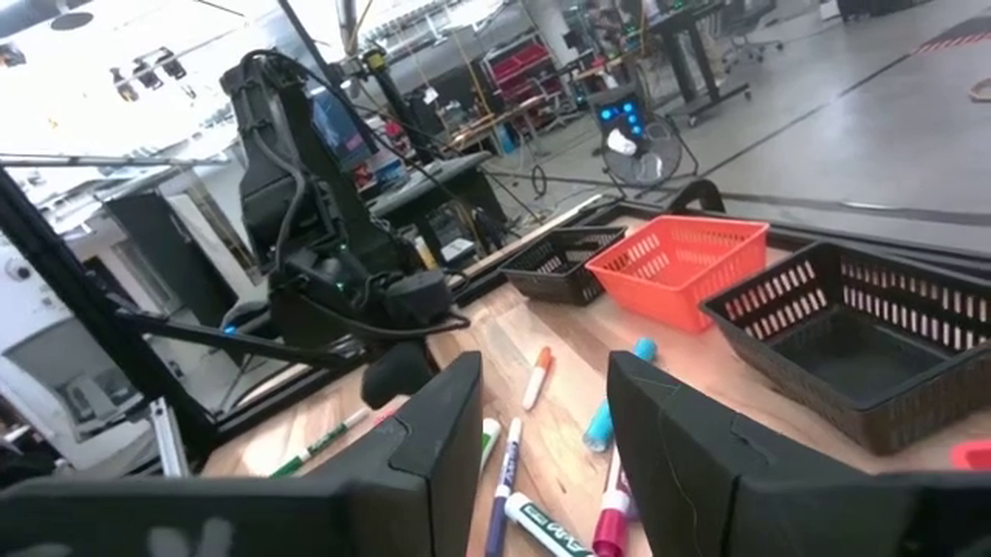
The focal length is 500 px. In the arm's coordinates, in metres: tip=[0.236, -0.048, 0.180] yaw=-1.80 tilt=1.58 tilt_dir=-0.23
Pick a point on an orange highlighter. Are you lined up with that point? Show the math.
Orange highlighter: pixel (545, 358)
Going straight down, the gripper lands: below the picture
Gap right in the picture ≈ -0.041 m
Gap up in the picture ≈ 0.354 m
Picture right, in the arm's axes = (cos(yaw), sin(yaw)) = (cos(-1.80), sin(-1.80)) = (-0.227, -0.974)
Picture up, in the arm's axes = (-sin(yaw), cos(yaw)) = (0.974, -0.227)
Move = gap right × picture right + gap up × picture up = -0.041 × (-0.227, -0.974) + 0.354 × (0.974, -0.227) = (0.354, -0.040) m
Goal = tip + move = (0.236, -0.048) + (0.354, -0.040) = (0.590, -0.088) m
Distance to move = √(0.354² + (-0.040)²) = 0.356 m
Lined up (within 0.02 m)? 0.356 ≥ 0.02, so no
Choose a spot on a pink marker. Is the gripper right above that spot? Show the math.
Pink marker: pixel (610, 526)
Going straight down, the gripper lands: below the picture
Gap right in the picture ≈ -0.021 m
Gap up in the picture ≈ 0.128 m
Picture right, in the arm's axes = (cos(yaw), sin(yaw)) = (cos(-1.80), sin(-1.80)) = (-0.227, -0.974)
Picture up, in the arm's axes = (-sin(yaw), cos(yaw)) = (0.974, -0.227)
Move = gap right × picture right + gap up × picture up = -0.021 × (-0.227, -0.974) + 0.128 × (0.974, -0.227) = (0.129, -0.009) m
Goal = tip + move = (0.236, -0.048) + (0.129, -0.009) = (0.365, -0.057) m
Distance to move = √(0.129² + (-0.009)²) = 0.129 m
Lined up (within 0.02 m)? 0.129 ≥ 0.02, so no
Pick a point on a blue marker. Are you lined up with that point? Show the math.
Blue marker: pixel (596, 438)
Going straight down, the gripper lands: below the picture
Gap right in the picture ≈ -0.014 m
Gap up in the picture ≈ 0.210 m
Picture right, in the arm's axes = (cos(yaw), sin(yaw)) = (cos(-1.80), sin(-1.80)) = (-0.227, -0.974)
Picture up, in the arm's axes = (-sin(yaw), cos(yaw)) = (0.974, -0.227)
Move = gap right × picture right + gap up × picture up = -0.014 × (-0.227, -0.974) + 0.210 × (0.974, -0.227) = (0.208, -0.034) m
Goal = tip + move = (0.236, -0.048) + (0.208, -0.034) = (0.444, -0.082) m
Distance to move = √(0.208² + (-0.034)²) = 0.211 m
Lined up (within 0.02 m)? 0.211 ≥ 0.02, so no
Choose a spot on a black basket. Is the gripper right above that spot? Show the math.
Black basket: pixel (858, 324)
Going straight down, the gripper lands: below the picture
Gap right in the picture ≈ 0.190 m
Gap up in the picture ≈ 0.229 m
Picture right, in the arm's axes = (cos(yaw), sin(yaw)) = (cos(-1.80), sin(-1.80)) = (-0.227, -0.974)
Picture up, in the arm's axes = (-sin(yaw), cos(yaw)) = (0.974, -0.227)
Move = gap right × picture right + gap up × picture up = 0.190 × (-0.227, -0.974) + 0.229 × (0.974, -0.227) = (0.180, -0.237) m
Goal = tip + move = (0.236, -0.048) + (0.180, -0.237) = (0.416, -0.285) m
Distance to move = √(0.180² + (-0.237)²) = 0.298 m
Lined up (within 0.02 m)? 0.298 ≥ 0.02, so no
